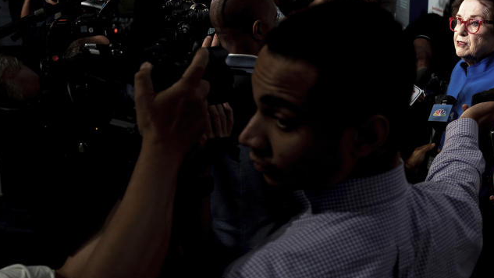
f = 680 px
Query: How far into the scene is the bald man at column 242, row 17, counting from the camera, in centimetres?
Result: The depth is 186.1 cm.
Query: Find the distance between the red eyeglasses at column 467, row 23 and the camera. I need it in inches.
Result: Approximately 81.4 in.
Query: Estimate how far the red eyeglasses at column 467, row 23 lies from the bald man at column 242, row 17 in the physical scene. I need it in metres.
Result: roughly 0.699 m
